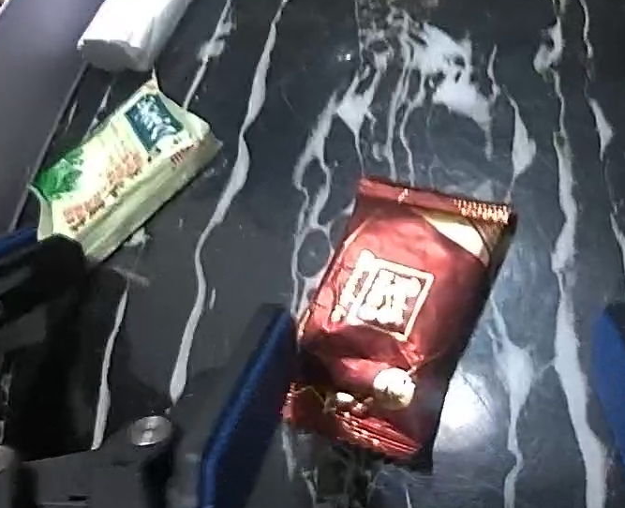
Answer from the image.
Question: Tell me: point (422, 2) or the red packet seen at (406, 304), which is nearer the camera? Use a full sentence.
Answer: Measured from the camera, the closer of point (422, 2) and the red packet seen at (406, 304) is the red packet seen at (406, 304).

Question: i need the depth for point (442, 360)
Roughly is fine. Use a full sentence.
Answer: Looking through the camera, point (442, 360) is about 12 centimetres away.

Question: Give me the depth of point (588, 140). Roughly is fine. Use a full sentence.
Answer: The camera is separated from point (588, 140) by 14 centimetres.

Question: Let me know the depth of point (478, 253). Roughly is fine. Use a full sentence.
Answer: From where the picture was taken, point (478, 253) is about 13 centimetres away.

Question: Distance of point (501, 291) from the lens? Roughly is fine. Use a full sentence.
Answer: The scene depth at point (501, 291) is 13 centimetres.

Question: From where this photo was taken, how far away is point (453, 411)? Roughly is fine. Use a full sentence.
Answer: From where the picture was taken, point (453, 411) is about 12 centimetres away.

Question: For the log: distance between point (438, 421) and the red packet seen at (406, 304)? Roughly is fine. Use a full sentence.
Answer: Point (438, 421) and the red packet seen at (406, 304) are 3 centimetres apart.

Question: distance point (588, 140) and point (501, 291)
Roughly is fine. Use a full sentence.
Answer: From point (588, 140) to point (501, 291) it is 5 centimetres.

